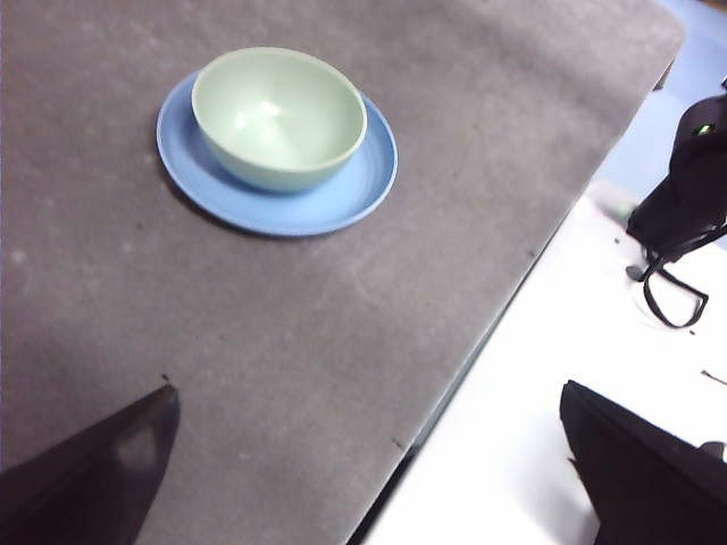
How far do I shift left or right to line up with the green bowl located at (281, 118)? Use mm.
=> 84 to the left
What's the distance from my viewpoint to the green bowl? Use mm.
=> 469
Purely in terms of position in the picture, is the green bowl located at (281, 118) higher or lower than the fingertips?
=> higher
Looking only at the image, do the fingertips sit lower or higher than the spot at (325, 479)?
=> higher
